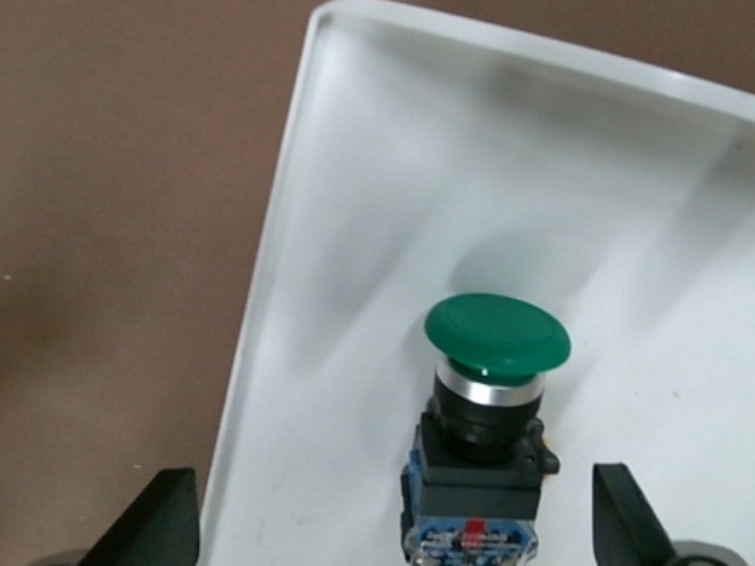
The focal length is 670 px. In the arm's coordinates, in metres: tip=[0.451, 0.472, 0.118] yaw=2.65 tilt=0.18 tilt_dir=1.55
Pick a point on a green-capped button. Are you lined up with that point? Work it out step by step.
Green-capped button: at (487, 438)
Spot straight below the gripper: (390, 395)
Gap right in the picture ≈ 0.024 m
Gap up in the picture ≈ 0.002 m
Picture right, in the arm's axes = (cos(yaw), sin(yaw)) = (cos(2.65), sin(2.65)) = (-0.882, 0.472)
Picture up, in the arm's axes = (-sin(yaw), cos(yaw)) = (-0.472, -0.882)
Move = gap right * picture right + gap up * picture up = 0.024 * (-0.882, 0.472) + 0.002 * (-0.472, -0.882) = (-0.022, 0.010) m
New position = tip + move = (0.451, 0.472) + (-0.022, 0.010) = (0.429, 0.482) m
Distance to move = sqrt((-0.022)^2 + 0.010^2) = 0.024 m
Lined up (within 0.02 m)? 0.024 >= 0.02, so no
